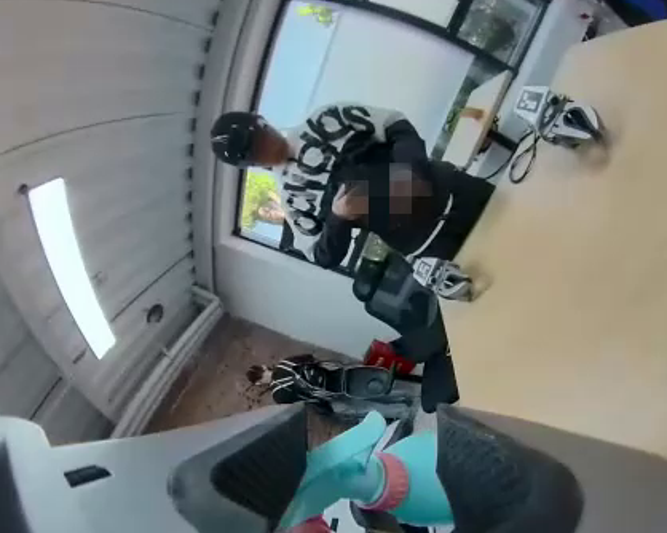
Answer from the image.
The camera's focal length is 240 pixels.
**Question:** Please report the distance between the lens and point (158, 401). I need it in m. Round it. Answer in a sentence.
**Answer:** In this image, the depth of point (158, 401) is roughly 2.0 meters.

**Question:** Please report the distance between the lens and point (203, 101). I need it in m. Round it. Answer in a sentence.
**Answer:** In this image, the depth of point (203, 101) is roughly 1.9 meters.

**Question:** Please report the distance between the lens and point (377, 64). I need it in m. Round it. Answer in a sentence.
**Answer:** In this image, the depth of point (377, 64) is roughly 1.8 meters.

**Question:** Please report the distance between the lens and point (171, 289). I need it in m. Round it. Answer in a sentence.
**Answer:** In this image, the depth of point (171, 289) is roughly 2.5 meters.

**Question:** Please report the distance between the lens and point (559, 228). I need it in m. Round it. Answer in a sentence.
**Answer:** In this image, the depth of point (559, 228) is roughly 0.4 meters.

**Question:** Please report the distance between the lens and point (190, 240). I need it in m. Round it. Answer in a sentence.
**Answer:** In this image, the depth of point (190, 240) is roughly 2.7 meters.

